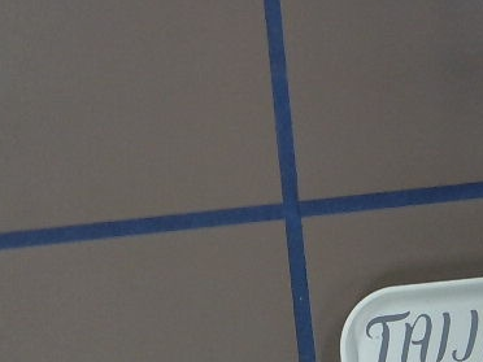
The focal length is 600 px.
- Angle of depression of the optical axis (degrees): 85
